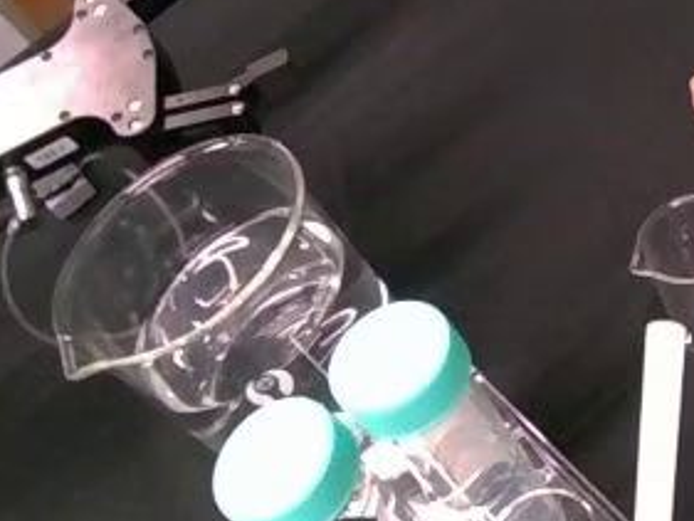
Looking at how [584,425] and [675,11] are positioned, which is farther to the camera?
[675,11]

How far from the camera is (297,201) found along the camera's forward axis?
0.311 meters

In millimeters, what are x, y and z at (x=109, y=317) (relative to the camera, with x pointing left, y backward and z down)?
(79, -353, 19)

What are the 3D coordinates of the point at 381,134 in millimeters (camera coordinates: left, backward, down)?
(-19, -520, -67)

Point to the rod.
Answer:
(653,507)

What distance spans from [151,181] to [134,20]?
10.9 cm

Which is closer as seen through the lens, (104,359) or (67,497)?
(104,359)

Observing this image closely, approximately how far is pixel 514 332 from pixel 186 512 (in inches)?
6.02

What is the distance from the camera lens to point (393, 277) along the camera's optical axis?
0.448 metres

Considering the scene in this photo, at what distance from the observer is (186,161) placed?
0.363 meters

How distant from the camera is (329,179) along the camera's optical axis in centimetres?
51.8

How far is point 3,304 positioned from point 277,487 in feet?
1.289

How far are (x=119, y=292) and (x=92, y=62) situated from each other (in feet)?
0.409

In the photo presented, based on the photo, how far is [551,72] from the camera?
0.481m

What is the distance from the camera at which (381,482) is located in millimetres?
258

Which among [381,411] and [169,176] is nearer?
[381,411]

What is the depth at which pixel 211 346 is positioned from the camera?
0.308 metres

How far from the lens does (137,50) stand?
0.432m
